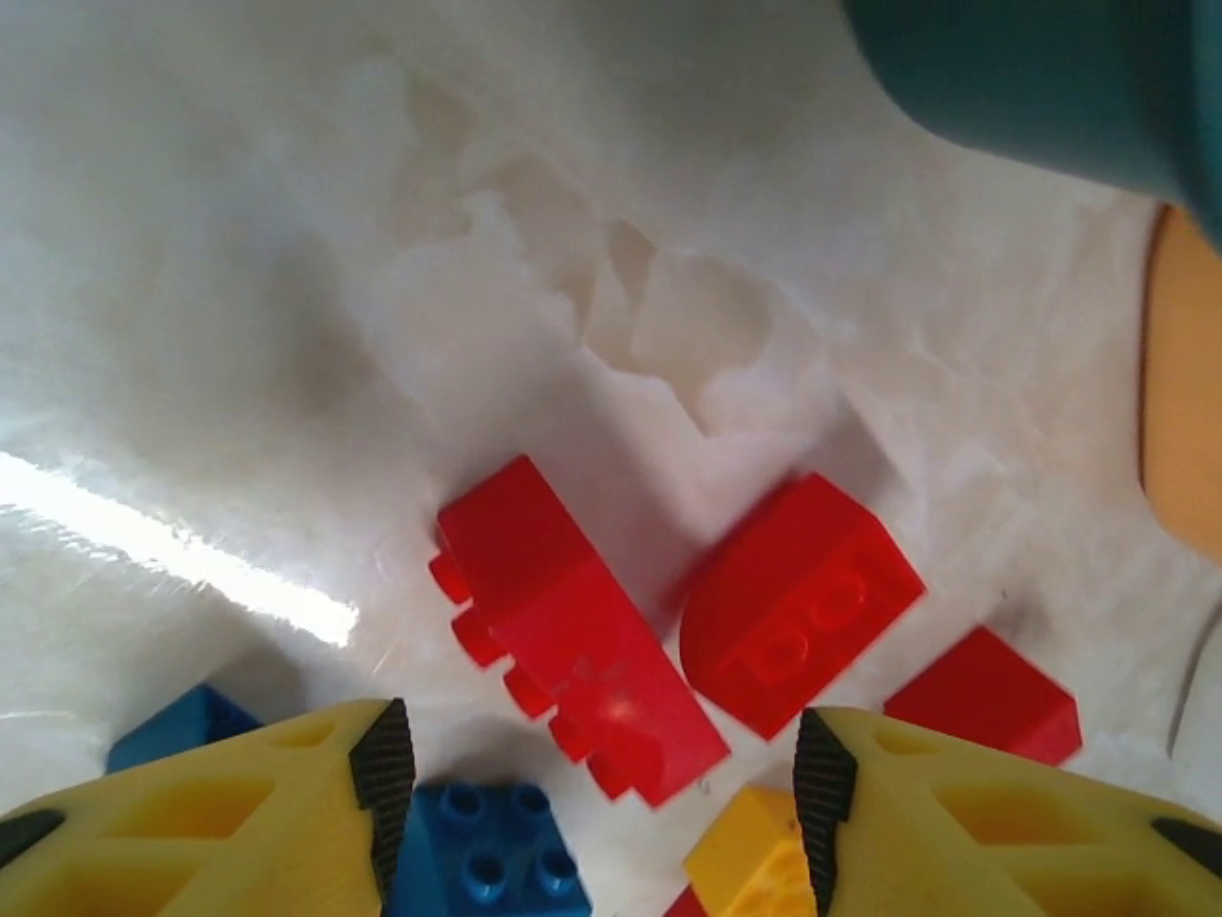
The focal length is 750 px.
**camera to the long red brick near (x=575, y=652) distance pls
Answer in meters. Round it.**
0.11 meters

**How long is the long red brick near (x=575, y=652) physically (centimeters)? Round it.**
7 centimeters

